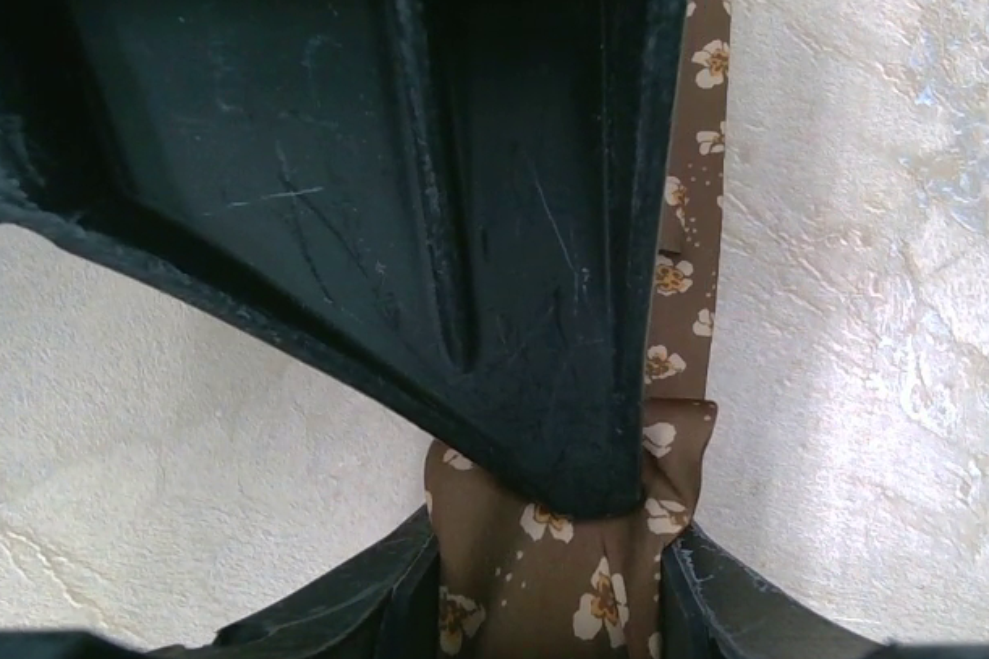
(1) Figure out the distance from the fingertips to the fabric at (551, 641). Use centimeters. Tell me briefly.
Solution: 4.5 cm.
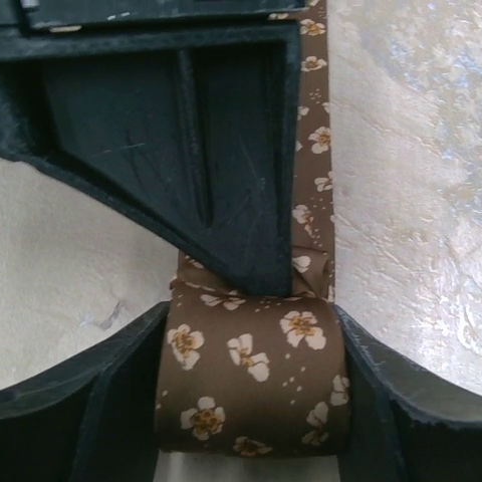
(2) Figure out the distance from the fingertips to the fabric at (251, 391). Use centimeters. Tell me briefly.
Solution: 4.7 cm.
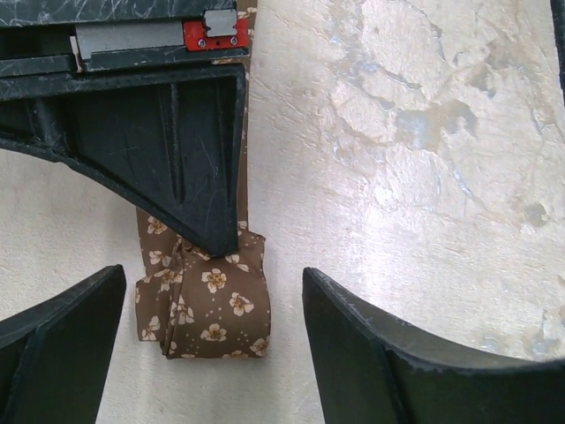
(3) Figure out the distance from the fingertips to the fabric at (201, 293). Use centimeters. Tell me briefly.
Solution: 1.0 cm.
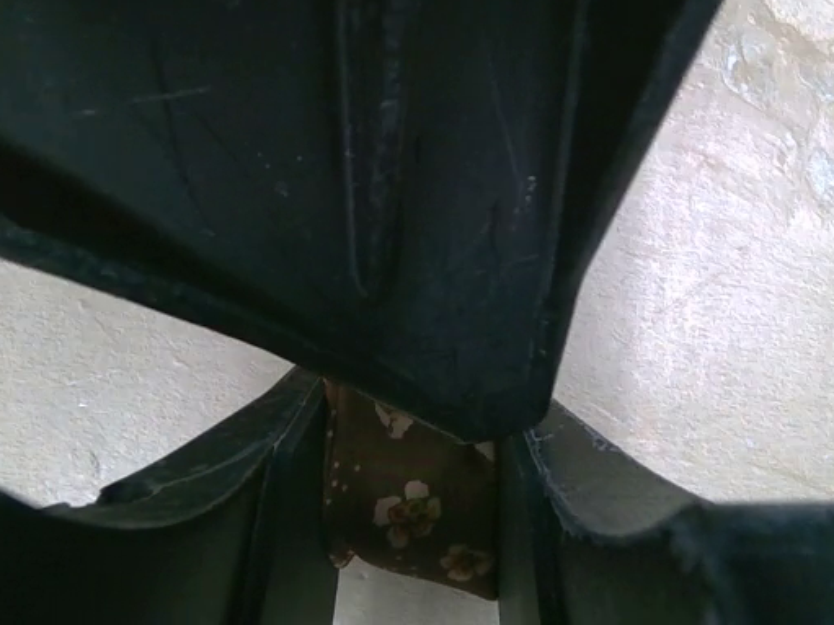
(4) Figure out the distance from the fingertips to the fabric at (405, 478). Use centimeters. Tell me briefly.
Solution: 4.1 cm.
